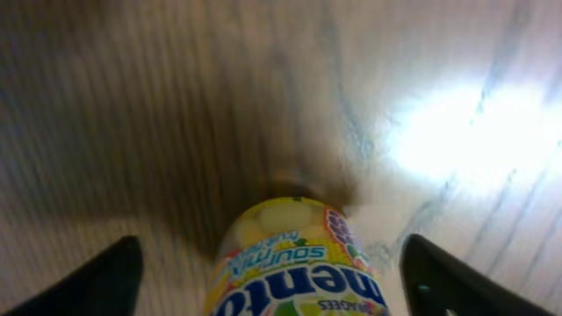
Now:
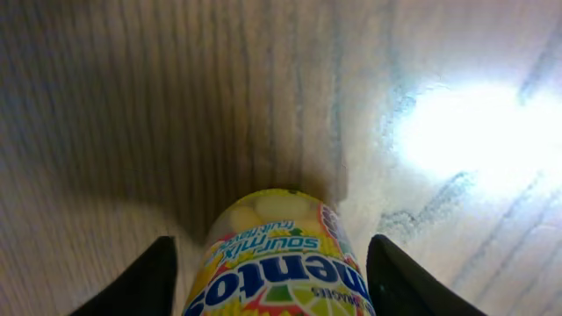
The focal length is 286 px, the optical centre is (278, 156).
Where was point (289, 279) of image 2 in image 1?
on the gripper
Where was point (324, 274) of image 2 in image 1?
on the gripper
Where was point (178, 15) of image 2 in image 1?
[144, 89]
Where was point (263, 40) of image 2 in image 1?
[224, 104]
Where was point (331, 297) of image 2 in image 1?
on the gripper
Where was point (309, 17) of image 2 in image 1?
[263, 80]
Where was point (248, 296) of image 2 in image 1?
on the gripper
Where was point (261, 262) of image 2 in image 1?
on the gripper
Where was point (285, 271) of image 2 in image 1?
on the gripper
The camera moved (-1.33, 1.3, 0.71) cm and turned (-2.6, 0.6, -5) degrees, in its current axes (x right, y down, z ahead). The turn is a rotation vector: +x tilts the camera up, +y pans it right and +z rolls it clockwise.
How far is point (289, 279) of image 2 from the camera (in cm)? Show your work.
Same point in image 1: it moves with the camera, so can't triangulate
Estimated depth ≈ 6.9 cm
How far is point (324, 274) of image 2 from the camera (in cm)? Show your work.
Same point in image 1: it moves with the camera, so can't triangulate
Estimated depth ≈ 7.2 cm
